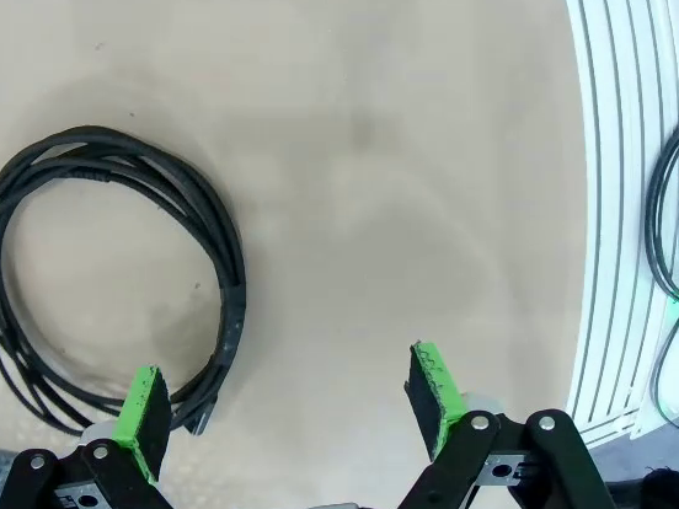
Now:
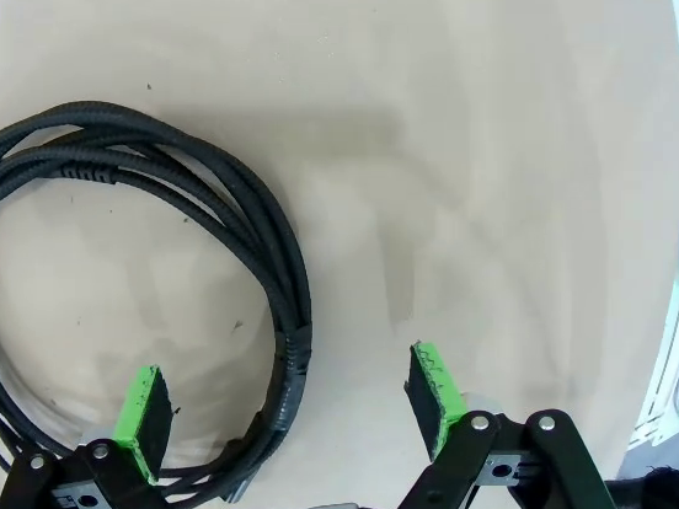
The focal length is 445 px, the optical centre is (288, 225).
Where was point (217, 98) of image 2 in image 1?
[178, 123]
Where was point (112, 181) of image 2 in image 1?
[107, 180]
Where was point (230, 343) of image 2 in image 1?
[192, 301]
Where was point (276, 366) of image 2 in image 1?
[221, 318]
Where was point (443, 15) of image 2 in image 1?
[341, 55]
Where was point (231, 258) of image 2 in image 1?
[191, 237]
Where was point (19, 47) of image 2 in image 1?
[41, 84]
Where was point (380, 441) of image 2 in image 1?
[314, 390]
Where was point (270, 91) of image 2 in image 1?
[214, 118]
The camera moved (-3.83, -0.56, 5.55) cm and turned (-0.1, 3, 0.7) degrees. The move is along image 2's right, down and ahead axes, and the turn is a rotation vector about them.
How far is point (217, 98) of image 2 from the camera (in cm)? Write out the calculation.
Match in image 1: (178, 123)
Lens distortion: small
With the camera's turn undone = (178, 123) rotated by (0.1, -3, -0.7) degrees = (152, 122)
Parallax in x = 152 - 217 = -65 px
Pixels from centre = 152 - 288 = -136 px
Depth = (focal length · move right - pixels from centre · move ahead) / parallax = (445 · (-3.83) - (-136) · 5.55) / (-65) = (-1704.35 - (-754.8)) / (-65) = -949.55 / (-65) = 14.6 cm
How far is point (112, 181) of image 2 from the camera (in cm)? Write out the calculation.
Match in image 1: (107, 180)
Lens distortion: too large to triangulate
Estimated depth ≈ 13.8 cm
